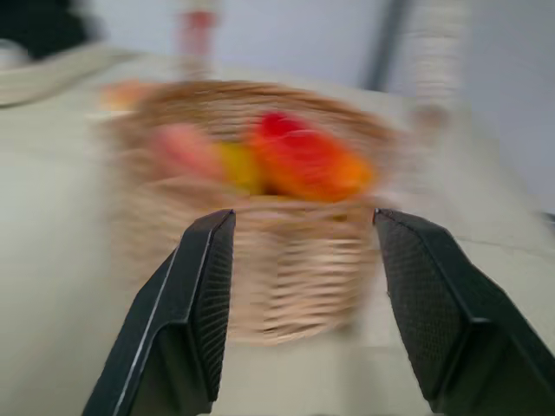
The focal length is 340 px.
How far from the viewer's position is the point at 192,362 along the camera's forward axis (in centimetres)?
6.2

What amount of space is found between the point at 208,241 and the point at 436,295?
4.7cm

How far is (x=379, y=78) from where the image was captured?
0.840m

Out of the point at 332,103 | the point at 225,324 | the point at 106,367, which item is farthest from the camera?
the point at 332,103

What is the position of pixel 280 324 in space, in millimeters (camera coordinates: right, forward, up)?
(4, 183, -63)

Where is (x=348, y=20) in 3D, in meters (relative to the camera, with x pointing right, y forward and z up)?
(0.177, 0.802, 0.441)

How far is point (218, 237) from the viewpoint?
0.078m

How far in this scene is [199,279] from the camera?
65mm

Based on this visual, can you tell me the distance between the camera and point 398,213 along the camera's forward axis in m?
0.093

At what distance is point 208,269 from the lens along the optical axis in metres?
0.068

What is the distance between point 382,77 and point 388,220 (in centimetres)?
84.6

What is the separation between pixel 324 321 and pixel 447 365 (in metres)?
0.135

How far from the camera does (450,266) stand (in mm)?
66

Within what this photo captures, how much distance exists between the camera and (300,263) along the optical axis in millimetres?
170

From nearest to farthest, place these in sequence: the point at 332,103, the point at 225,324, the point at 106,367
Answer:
the point at 106,367
the point at 225,324
the point at 332,103

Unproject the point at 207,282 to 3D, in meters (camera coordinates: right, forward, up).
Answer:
(-0.013, 0.067, -0.015)

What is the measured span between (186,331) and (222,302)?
0.73 inches

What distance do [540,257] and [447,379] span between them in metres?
0.331

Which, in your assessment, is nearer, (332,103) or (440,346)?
(440,346)

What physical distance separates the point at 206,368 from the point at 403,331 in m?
0.047

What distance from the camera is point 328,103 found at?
299 mm

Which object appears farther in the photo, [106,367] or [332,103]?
[332,103]

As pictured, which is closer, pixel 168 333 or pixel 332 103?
pixel 168 333
